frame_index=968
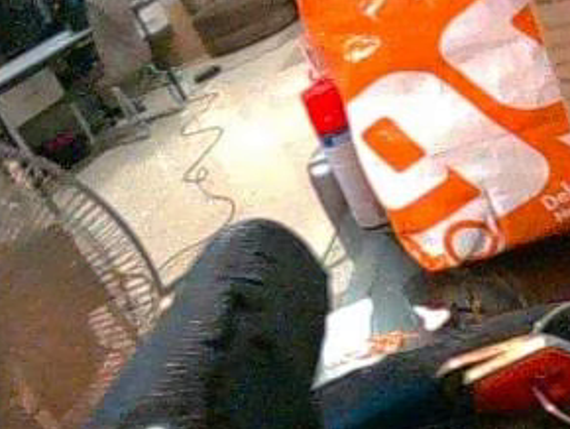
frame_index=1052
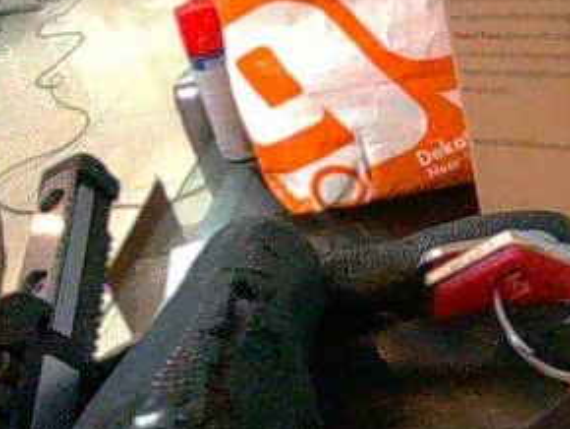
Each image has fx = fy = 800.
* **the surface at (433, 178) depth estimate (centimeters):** 69.7
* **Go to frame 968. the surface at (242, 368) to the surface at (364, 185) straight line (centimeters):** 85.0
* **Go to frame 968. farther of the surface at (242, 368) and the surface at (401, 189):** surface at (401, 189)
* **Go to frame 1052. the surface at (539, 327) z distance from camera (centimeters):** 9.5
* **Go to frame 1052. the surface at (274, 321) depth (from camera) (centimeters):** 7.6
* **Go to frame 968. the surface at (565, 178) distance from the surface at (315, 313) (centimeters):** 63.6
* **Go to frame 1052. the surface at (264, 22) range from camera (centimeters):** 70.3
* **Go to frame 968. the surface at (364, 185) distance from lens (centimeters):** 91.5
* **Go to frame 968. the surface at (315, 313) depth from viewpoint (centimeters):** 8.9
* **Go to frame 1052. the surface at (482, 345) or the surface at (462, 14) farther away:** surface at (462, 14)
